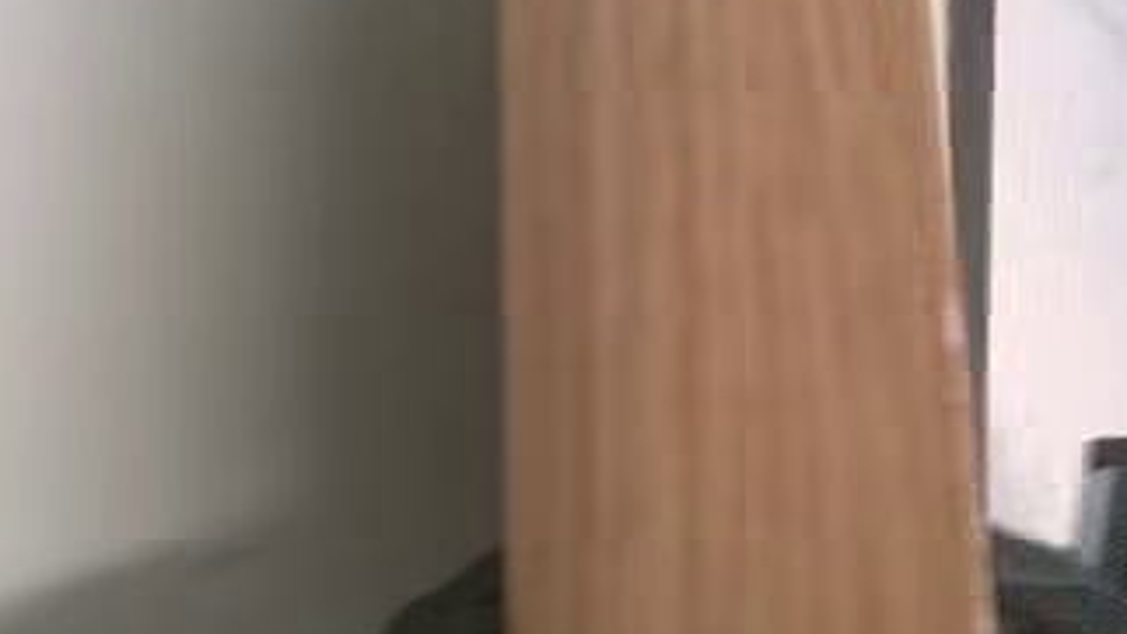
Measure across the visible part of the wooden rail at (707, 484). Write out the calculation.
Real span ≈ 2.4 cm
Edge pixels: (507, 491), (972, 476)
Apparent span = √((972 - 507)² + (491 - 476)²) = 465 px
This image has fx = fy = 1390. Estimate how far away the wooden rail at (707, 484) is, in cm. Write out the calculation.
Distance from the camera = focal length × real span / apparent span = 1390 × 2.4 / 465 = 7.2 cm
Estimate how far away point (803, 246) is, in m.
0.074
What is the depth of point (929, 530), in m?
0.069
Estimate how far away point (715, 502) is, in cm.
7.0
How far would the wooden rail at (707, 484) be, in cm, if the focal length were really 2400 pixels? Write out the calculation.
Distance from the camera = focal length × real span / apparent span = 2400 × 2.4 / 465 = 12.4 cm
